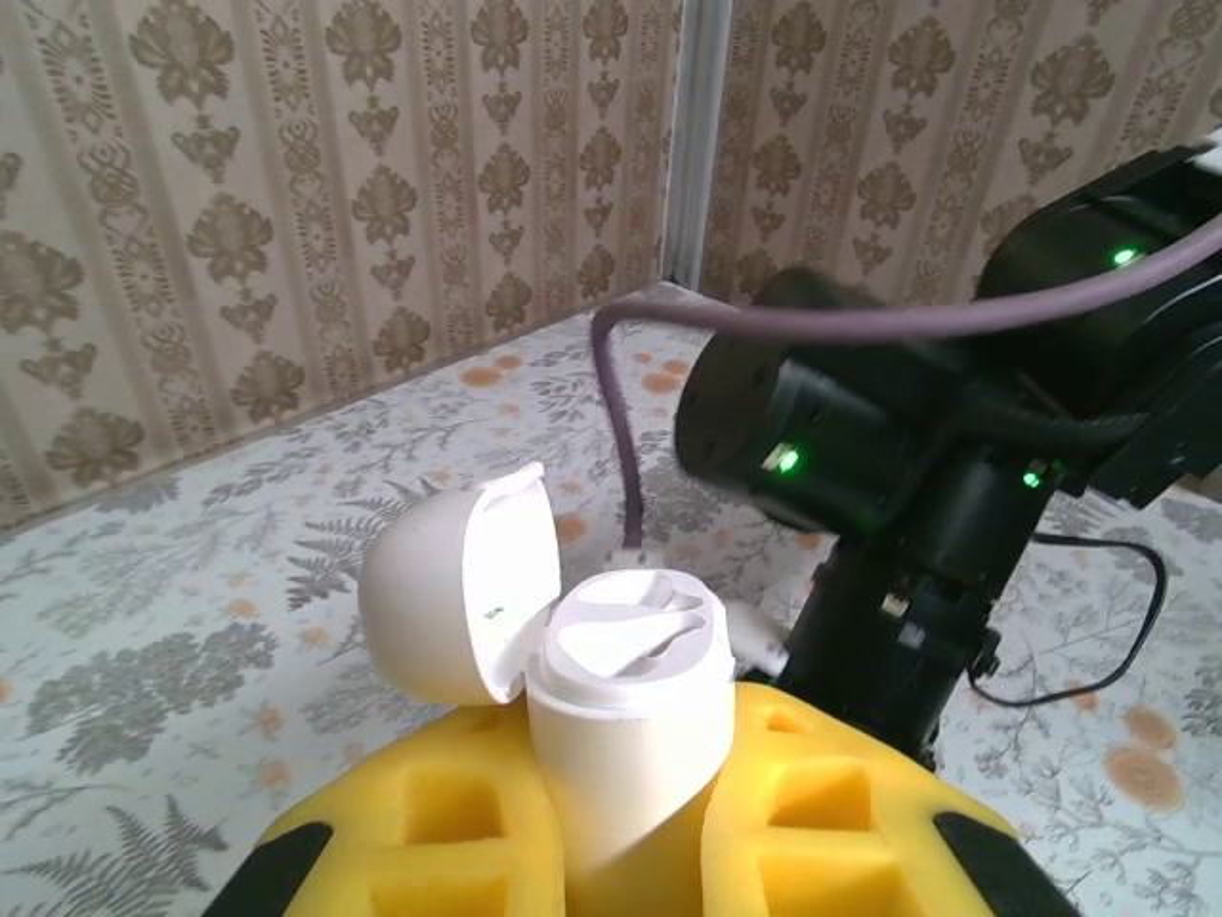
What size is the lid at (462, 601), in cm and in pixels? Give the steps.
Physical size ≈ 2.1 cm
Edges: (442, 491), (482, 703)
Size in pixels = √((482 - 442)² + (703 - 491)²) = 216 px
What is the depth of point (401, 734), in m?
0.421
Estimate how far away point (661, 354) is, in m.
0.815
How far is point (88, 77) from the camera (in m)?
0.487
